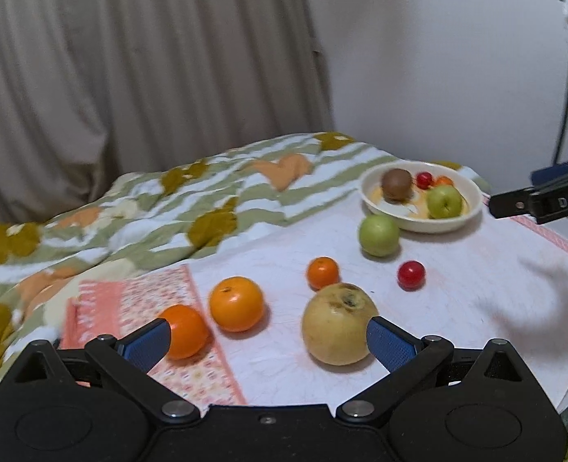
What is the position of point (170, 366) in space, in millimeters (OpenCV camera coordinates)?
(-115, 137, 275)

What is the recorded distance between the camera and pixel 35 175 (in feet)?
3.190

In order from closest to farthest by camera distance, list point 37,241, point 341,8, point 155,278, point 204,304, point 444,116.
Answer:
point 204,304, point 155,278, point 37,241, point 444,116, point 341,8

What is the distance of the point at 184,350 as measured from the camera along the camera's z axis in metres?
0.268

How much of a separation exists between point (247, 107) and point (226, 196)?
724mm

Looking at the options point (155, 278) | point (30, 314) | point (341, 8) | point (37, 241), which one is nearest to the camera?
point (155, 278)

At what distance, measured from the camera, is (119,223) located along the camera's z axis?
2.841 ft

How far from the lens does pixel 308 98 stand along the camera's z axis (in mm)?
1548

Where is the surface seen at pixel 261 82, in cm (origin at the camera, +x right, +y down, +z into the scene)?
(-10.6, -76.3, 144.1)

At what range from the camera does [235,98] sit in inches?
55.28

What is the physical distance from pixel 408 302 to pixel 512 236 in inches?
8.67

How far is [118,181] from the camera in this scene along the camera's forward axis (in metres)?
1.219

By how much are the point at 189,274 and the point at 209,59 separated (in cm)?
122.7

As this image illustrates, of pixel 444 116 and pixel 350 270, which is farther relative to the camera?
pixel 444 116

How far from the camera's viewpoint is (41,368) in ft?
0.228

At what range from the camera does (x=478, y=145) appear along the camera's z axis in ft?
2.798

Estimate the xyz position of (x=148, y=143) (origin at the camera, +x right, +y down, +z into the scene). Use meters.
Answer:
(-0.640, -0.429, 1.317)

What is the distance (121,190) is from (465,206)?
3.920ft

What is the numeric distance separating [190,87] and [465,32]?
46.10 inches

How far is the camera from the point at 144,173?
1341mm

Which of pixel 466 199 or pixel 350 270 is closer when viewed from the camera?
pixel 350 270

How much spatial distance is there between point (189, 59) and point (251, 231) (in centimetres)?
99.6

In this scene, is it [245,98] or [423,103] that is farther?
[245,98]
